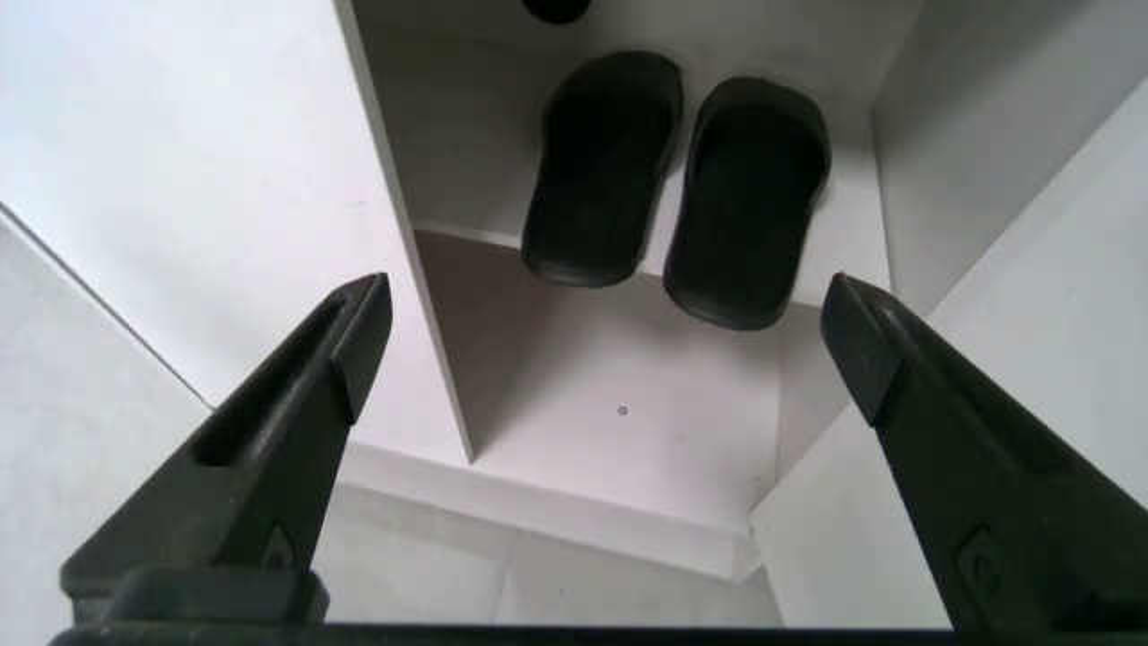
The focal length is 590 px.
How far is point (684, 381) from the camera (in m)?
0.572
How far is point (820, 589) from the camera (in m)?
0.383
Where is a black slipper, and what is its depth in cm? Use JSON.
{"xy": [616, 104], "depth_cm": 41.5}
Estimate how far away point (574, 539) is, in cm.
63.5
